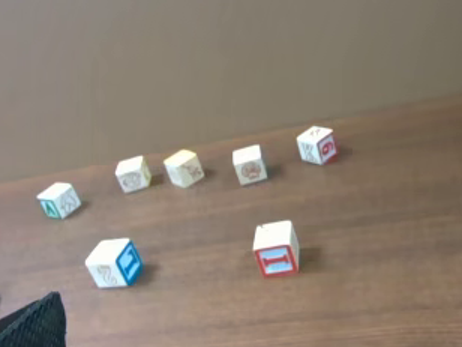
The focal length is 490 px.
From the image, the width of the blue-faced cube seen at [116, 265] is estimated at 4.1cm.
